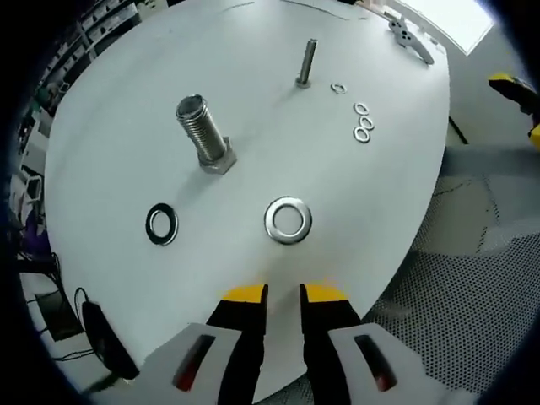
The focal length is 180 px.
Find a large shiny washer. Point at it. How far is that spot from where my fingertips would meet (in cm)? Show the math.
Where the fingertips would meet: pixel (277, 274), depth ≈ 12.4 cm
Large shiny washer: pixel (280, 236), depth ≈ 13.4 cm
Ahead = object depth - fingertip depth = 13.4 - 12.4 = 1.0 cm
Right of the fingertips ≈ 0.2 cm
Down from the fingertips ≈ -2.7 cm
Total distance = √(ahead² + right² + down²) = √(1.0² + 0.2² + (-2.7)²) = 2.9 cm
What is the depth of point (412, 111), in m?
0.179
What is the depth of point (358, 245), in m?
0.138
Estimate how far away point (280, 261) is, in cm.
13.1
